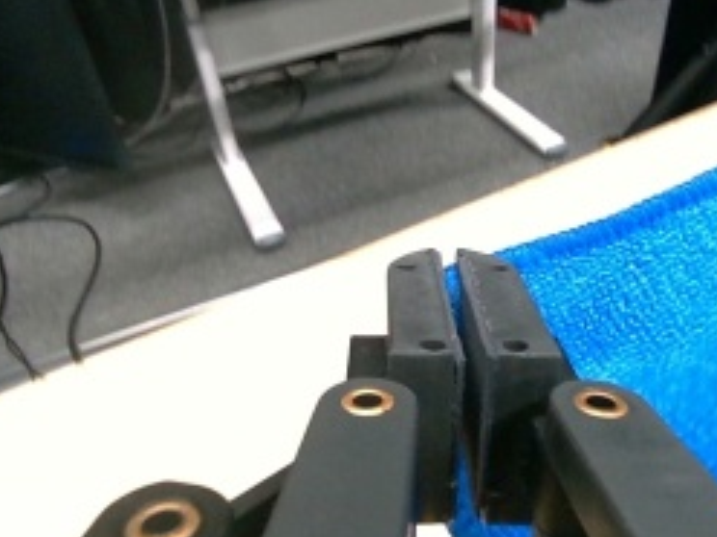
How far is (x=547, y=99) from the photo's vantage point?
1761 mm

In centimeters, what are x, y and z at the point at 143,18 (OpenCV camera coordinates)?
(-56.4, -65.8, 167.0)

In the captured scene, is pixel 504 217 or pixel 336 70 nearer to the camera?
pixel 504 217

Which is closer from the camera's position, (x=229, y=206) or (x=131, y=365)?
(x=131, y=365)

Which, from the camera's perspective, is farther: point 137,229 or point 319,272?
point 137,229

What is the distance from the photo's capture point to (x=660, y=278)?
16.8 centimetres

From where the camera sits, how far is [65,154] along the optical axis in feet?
4.821

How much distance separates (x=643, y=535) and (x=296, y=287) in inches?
13.04

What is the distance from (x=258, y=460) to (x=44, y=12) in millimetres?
1208

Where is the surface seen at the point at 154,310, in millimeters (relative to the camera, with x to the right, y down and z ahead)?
(-409, 84, 1282)

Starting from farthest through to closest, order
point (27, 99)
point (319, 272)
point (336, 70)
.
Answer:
point (336, 70) > point (27, 99) > point (319, 272)

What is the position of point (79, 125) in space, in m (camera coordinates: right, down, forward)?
(-0.600, -0.309, 1.375)

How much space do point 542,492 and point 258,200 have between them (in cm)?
142.3

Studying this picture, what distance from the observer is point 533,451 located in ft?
0.257

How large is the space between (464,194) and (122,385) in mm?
1215

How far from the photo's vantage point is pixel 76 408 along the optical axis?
330mm

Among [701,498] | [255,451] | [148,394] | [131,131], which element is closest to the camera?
[701,498]

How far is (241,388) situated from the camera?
1.075ft

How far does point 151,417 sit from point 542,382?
281 millimetres

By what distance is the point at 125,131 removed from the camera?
71.04 inches

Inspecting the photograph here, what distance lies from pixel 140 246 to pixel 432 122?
2.700ft

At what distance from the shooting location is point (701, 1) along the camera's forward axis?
4.276ft

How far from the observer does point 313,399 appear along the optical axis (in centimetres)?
31.7
